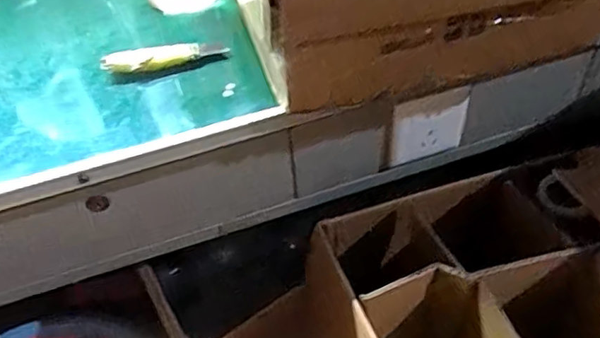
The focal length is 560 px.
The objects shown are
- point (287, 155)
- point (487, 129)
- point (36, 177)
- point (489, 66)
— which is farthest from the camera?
point (487, 129)

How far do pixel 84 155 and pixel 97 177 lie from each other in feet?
0.07

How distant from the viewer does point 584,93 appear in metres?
0.64

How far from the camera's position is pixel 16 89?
0.50 metres

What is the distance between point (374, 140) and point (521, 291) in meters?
0.19

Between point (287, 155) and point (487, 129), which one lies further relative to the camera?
point (487, 129)

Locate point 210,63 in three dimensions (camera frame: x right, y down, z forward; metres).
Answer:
(-0.083, -0.096, 0.509)

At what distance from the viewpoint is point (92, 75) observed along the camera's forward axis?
19.86 inches

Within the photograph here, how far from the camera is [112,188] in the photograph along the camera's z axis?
0.48 m

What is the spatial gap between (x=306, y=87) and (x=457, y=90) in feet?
0.62

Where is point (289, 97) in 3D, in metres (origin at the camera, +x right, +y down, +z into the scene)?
(-0.008, -0.055, 0.435)

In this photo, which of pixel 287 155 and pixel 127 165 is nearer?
pixel 127 165

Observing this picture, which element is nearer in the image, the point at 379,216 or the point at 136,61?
the point at 136,61

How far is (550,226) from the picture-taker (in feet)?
1.76

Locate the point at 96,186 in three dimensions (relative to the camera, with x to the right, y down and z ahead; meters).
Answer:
(-0.174, 0.015, 0.469)

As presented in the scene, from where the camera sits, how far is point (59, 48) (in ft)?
1.80

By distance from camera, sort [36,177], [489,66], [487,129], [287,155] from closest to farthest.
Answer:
[36,177]
[489,66]
[287,155]
[487,129]

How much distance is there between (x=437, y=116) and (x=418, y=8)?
0.556 ft

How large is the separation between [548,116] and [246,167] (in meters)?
0.35

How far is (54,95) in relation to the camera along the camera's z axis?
1.621 feet

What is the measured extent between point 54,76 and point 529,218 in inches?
18.47

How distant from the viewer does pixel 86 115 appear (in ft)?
1.55

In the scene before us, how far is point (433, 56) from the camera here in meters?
0.44
